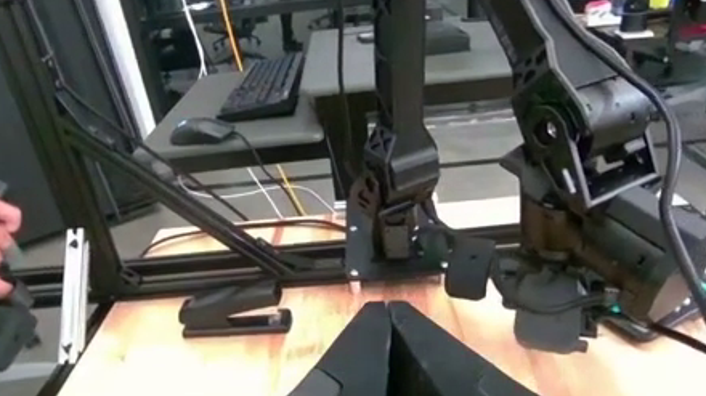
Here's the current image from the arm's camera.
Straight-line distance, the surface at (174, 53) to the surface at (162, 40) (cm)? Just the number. 10.4
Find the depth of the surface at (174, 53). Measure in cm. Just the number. 350.8
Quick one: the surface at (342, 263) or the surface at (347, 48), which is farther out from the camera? surface at (347, 48)
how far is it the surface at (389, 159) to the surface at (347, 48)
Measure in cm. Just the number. 68.4
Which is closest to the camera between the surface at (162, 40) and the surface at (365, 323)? surface at (365, 323)
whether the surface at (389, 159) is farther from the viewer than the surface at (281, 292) No.
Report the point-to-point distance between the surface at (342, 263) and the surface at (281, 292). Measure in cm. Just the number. 8.3
